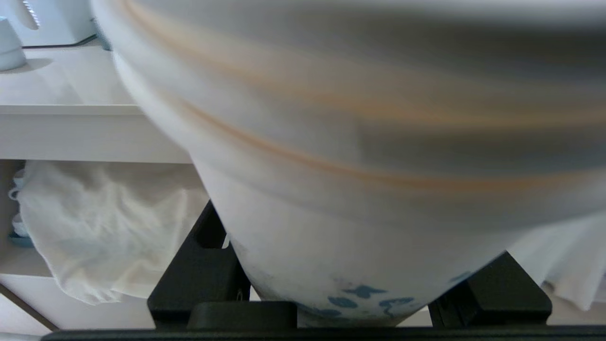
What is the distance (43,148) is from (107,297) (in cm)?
46.7

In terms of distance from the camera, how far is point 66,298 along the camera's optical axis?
84.6 cm

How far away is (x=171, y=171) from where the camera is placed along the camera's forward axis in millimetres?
740

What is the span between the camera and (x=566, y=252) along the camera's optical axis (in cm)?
62.6

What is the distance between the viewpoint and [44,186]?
77.7cm

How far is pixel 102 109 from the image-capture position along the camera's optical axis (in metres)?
0.416

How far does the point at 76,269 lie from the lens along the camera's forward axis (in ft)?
2.550

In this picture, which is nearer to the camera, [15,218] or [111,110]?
[111,110]

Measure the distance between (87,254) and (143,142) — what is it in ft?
1.746

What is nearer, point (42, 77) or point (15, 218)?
point (42, 77)

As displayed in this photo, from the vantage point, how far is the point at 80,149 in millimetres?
477

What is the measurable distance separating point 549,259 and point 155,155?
77.8cm

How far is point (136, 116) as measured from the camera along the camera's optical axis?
0.419m

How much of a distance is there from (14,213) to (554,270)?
1367 mm

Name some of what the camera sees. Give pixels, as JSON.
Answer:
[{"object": "cup", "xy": [360, 165]}]

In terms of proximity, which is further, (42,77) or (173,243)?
(173,243)

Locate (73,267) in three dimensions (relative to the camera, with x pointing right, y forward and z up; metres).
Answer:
(-0.584, 0.776, -0.244)

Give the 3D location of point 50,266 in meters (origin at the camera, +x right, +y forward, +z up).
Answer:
(-0.628, 0.762, -0.239)
